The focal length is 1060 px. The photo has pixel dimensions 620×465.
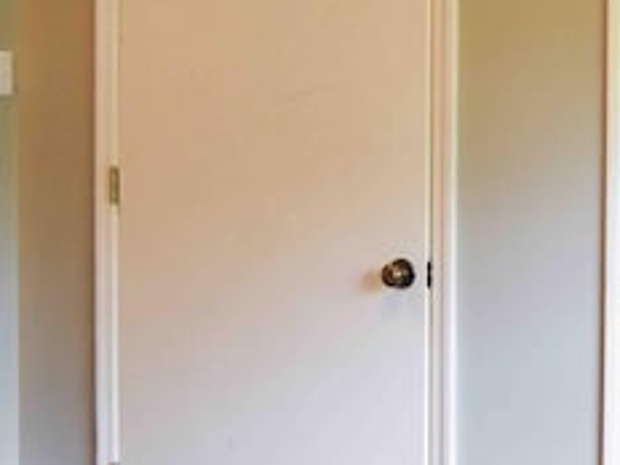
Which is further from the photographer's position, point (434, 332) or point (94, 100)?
point (94, 100)

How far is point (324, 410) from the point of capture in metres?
2.87

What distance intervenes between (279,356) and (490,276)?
0.66 metres

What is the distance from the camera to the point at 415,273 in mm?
2675

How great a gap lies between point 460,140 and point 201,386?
41.5 inches

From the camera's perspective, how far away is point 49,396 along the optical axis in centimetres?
343

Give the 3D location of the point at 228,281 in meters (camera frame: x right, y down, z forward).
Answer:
(-0.22, 0.13, 3.01)

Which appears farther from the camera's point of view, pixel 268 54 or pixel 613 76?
pixel 268 54

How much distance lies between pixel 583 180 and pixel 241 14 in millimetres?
1063

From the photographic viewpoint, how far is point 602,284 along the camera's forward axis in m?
2.43

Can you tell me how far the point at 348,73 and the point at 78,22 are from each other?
0.96 meters

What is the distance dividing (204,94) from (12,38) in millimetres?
756

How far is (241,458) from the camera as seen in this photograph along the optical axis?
3032 mm

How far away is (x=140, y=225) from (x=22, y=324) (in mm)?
572

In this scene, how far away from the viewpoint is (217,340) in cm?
305

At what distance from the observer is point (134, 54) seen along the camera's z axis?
3.12 metres

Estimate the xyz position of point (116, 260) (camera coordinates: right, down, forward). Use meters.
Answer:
(-0.55, 0.07, 3.22)

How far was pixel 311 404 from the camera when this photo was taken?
9.48 ft

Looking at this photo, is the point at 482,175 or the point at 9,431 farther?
the point at 9,431

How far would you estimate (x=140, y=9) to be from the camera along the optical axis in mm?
3096

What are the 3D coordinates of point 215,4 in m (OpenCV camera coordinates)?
(-0.26, -0.63, 2.96)

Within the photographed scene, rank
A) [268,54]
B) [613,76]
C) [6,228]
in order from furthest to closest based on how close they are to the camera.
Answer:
[6,228], [268,54], [613,76]

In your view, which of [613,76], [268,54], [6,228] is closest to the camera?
[613,76]
